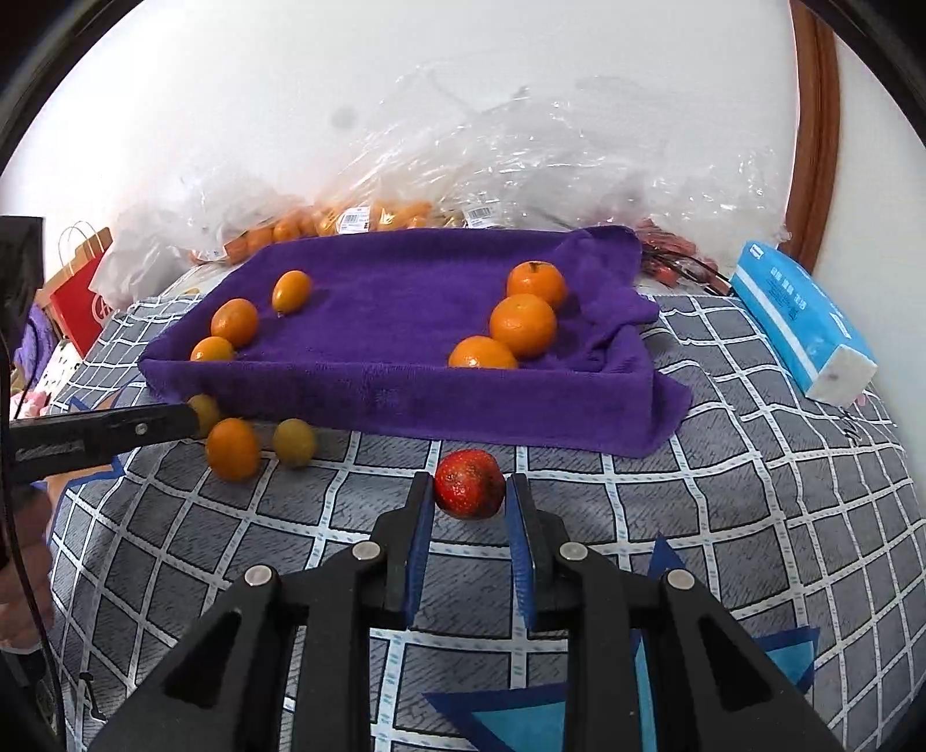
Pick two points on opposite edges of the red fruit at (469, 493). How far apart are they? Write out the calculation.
Real size: about 2.4 cm
Opposite edges: (469, 449), (469, 519)
Apparent size = 519 - 449 = 70 px
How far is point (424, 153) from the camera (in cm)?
36.0
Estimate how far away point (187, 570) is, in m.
0.11
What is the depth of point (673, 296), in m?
0.27
